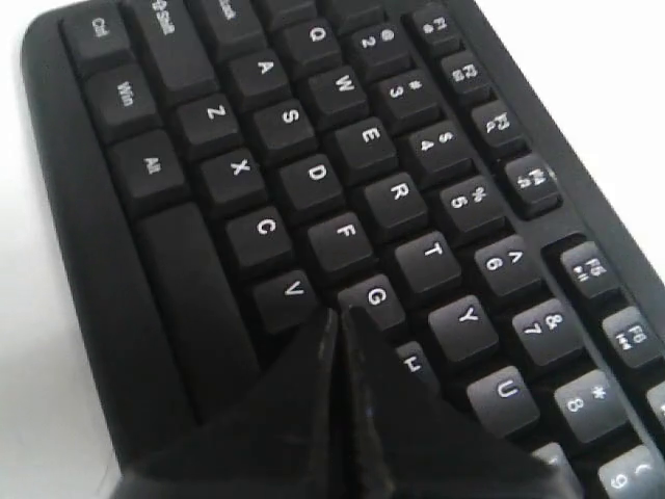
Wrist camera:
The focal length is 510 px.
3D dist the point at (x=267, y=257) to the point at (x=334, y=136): 40 mm
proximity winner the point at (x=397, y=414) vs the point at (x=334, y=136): The point at (x=397, y=414)
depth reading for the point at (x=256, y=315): 129 mm
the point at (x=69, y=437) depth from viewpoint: 132 mm
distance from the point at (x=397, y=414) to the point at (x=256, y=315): 64 mm
